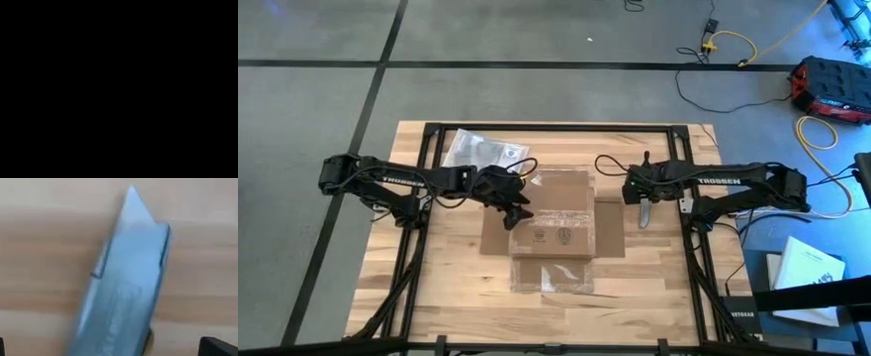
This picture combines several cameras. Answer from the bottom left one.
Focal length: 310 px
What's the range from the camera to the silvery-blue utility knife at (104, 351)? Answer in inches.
Approximately 4.8 inches
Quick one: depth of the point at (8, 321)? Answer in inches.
Approximately 4.9 inches
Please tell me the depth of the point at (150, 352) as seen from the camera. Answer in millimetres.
Approximately 134 millimetres
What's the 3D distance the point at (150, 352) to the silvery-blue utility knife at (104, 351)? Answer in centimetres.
Approximately 2.3 centimetres
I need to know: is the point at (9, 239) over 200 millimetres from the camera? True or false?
False
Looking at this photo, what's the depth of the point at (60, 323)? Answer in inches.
Approximately 5.0 inches
